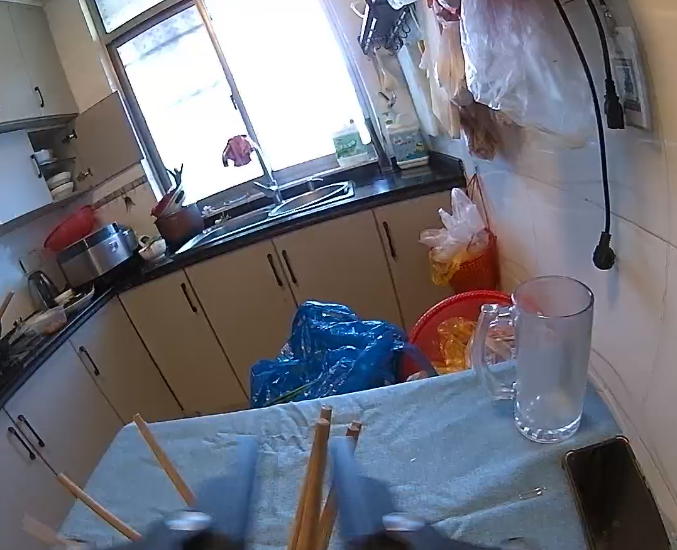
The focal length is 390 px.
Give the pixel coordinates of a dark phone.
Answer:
(618, 520)

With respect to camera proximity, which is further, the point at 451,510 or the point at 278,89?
the point at 278,89

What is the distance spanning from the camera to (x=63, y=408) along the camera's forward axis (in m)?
0.98

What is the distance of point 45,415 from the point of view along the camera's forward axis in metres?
0.90

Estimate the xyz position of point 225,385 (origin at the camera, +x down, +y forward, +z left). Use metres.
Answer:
(0.481, 1.601, 0.494)

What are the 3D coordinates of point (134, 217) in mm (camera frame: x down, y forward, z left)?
(-348, 1869, 1074)

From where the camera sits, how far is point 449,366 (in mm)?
789

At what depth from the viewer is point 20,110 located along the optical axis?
1204 millimetres

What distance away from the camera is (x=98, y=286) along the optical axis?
4.657ft

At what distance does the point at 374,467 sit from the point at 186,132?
1.95 meters

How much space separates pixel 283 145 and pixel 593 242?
1.59m

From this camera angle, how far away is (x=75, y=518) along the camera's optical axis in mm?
361

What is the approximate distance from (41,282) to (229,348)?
999 millimetres

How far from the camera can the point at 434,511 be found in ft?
0.98

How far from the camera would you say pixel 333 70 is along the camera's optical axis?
172.2 centimetres

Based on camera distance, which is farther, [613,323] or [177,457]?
[613,323]

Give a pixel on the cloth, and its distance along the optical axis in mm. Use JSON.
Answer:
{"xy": [436, 460], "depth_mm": 359}

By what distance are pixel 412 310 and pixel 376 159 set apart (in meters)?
0.77

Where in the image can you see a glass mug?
(549,352)

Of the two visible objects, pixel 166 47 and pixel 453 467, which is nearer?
pixel 453 467
